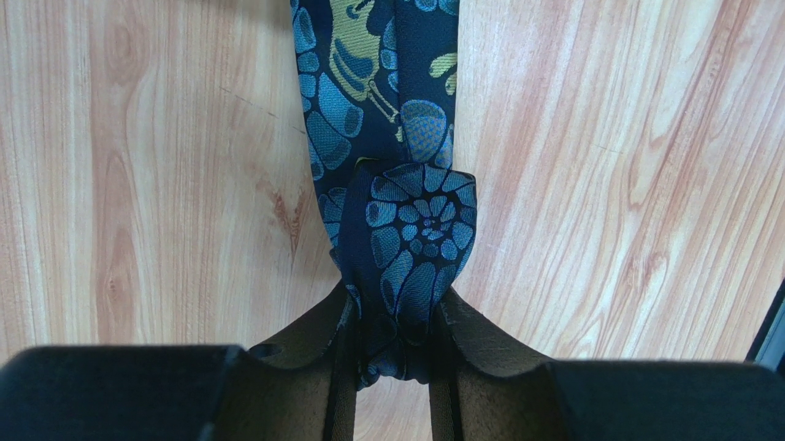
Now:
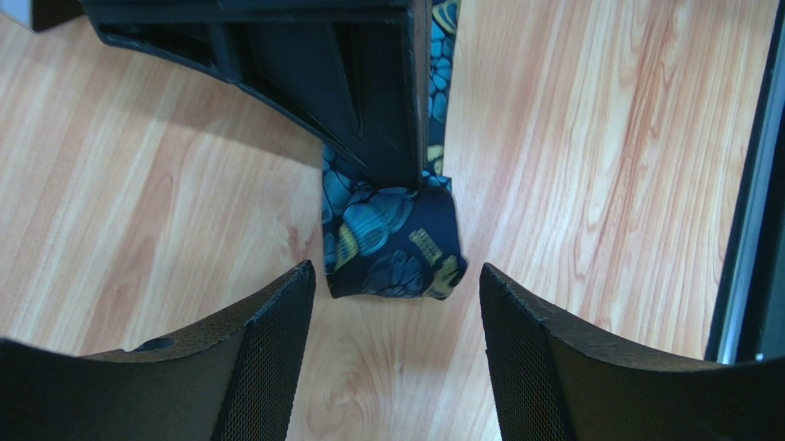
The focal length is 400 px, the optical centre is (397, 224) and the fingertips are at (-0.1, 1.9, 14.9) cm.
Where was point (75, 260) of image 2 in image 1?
[55, 262]
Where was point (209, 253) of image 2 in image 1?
[191, 236]
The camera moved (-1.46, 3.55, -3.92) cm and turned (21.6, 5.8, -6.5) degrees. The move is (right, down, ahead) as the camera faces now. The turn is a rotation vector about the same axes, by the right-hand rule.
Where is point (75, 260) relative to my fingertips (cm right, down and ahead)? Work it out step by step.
In image 1: (55, 262)
Lens distortion: small
With the camera's turn undone = (55, 262) rotated by (-21.6, -5.8, 6.5) degrees = (-76, 388)
Disparity in x = -76 - 75 = -151 px
Pixels from centre = -76 - 397 = -473 px
Depth = (focal length * move right - pixels from centre * move ahead) / disparity = (400 * (-1.46) - (-473) * (-3.92)) / (-151) = (-584 - 1854.16) / (-151) = -2438.16 / (-151) = 16.1 cm
Right of the camera ≈ -13.2 cm
Down from the camera ≈ 1.5 cm
From the fingertips = (right, down, depth) - fingertips = (-13.2, 1.5, 16.1) - (-0.1, 1.9, 14.9) = (-13.1, -0.4, 1.2) cm
Between the fingers? no
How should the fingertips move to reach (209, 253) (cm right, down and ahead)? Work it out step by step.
In image 1: (191, 236)
Lens distortion: small
With the camera's turn undone = (191, 236) rotated by (-21.6, -5.8, 6.5) degrees = (108, 371)
Disparity in y = 371 - 253 = 118 px
Pixels from centre = 371 - 224 = 147 px
Depth = (focal length * move down - pixels from centre * move ahead) / disparity = (400 * 3.55 - 147 * (-3.92)) / 118 = (1420 - (-576.24)) / 118 = 1996.24 / 118 = 16.9 cm
Right of the camera = (x - centre x) * depth / focal length = (209 - 397) * 16.9 / 400 = -7.9 cm
Down from the camera = (y - centre y) * depth / focal length = (253 - 224) * 16.9 / 400 = 1.2 cm
From the fingertips = (right, down, depth) - fingertips = (-7.9, 1.2, 16.9) - (-0.1, 1.9, 14.9) = (-7.8, -0.7, 2.0) cm
Between the fingers? no
